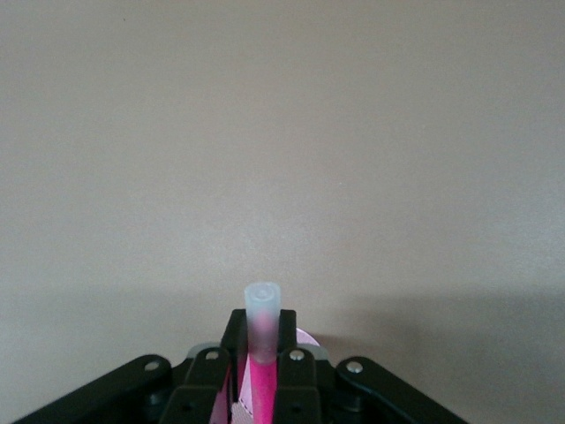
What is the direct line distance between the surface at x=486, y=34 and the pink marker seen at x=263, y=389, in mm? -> 319 mm.
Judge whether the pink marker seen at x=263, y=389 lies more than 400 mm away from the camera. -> Nope.
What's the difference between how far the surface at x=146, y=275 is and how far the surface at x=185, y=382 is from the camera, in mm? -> 217 mm.
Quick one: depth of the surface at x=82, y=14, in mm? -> 395 mm.
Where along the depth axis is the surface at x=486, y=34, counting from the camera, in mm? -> 284 mm.
